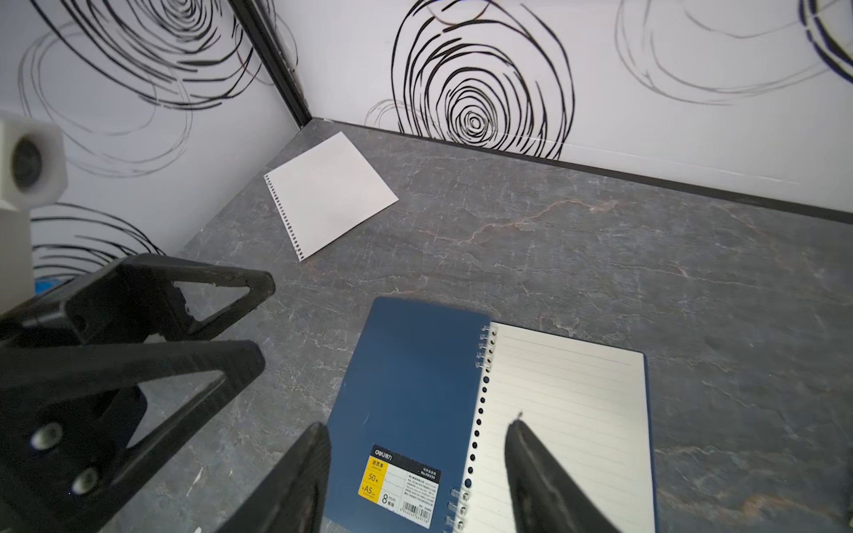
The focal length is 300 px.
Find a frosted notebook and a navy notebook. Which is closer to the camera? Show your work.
Frosted notebook: at (330, 191), depth ~ 52.0 cm
Navy notebook: at (448, 372), depth ~ 31.8 cm
Depths: 31.8 < 52.0
Answer: navy notebook
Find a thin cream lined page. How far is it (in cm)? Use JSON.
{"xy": [573, 385], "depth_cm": 28.6}
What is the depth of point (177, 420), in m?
0.117
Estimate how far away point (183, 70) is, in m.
0.516
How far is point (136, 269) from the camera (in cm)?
17.4
